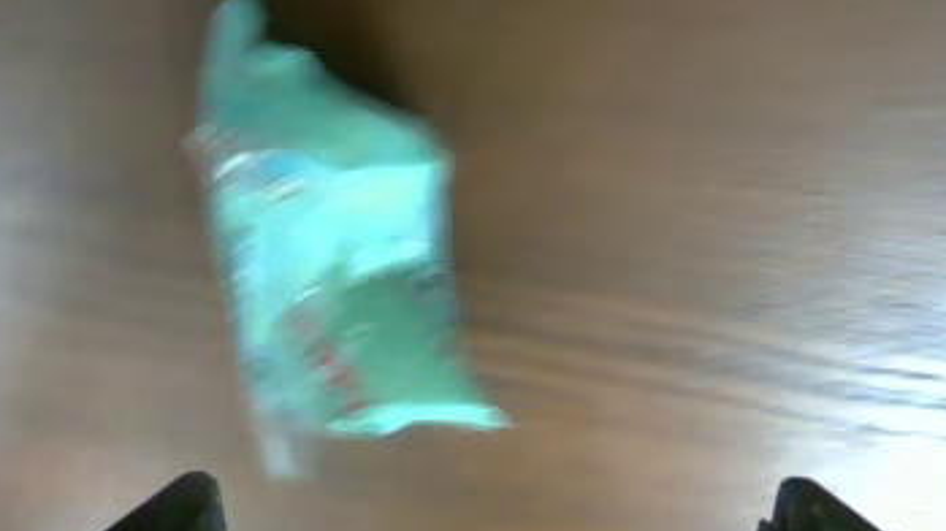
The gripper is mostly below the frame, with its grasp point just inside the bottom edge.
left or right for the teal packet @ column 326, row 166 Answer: Left.
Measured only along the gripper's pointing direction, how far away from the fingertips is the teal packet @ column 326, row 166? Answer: 11.2 cm.
